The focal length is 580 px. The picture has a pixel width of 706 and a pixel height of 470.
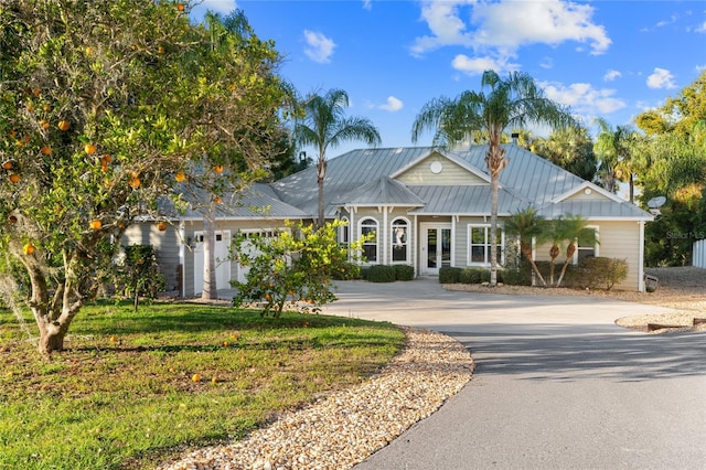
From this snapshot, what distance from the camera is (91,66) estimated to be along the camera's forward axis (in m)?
6.39

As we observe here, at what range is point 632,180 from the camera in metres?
32.2

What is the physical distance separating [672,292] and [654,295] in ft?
4.17

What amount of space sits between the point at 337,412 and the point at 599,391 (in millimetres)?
3420

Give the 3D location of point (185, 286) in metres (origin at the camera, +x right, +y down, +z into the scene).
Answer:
(-5.19, 1.59, 18.16)

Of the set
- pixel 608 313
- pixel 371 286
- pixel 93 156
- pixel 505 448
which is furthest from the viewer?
pixel 371 286

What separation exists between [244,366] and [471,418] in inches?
125

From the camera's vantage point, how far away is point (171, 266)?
59.3 ft

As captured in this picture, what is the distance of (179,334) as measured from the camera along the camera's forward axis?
32.6 feet

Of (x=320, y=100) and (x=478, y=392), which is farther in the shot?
(x=320, y=100)

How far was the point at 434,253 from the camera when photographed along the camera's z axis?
2541cm

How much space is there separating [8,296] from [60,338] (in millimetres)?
959

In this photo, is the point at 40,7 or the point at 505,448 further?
the point at 40,7

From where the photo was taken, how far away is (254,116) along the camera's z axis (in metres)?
7.44

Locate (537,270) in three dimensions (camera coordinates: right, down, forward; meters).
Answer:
(6.76, 1.31, 21.38)

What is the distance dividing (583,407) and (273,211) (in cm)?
1837

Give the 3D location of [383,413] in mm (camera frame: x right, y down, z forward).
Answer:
(315, 1851, 6074)

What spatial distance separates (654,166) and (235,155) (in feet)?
90.2

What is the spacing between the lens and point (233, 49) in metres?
7.65

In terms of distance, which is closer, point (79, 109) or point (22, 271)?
point (79, 109)

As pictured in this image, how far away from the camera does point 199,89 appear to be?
22.2 ft

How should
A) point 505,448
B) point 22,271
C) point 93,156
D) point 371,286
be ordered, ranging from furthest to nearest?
point 371,286 > point 22,271 > point 93,156 > point 505,448

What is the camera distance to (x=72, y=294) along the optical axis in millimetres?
7793
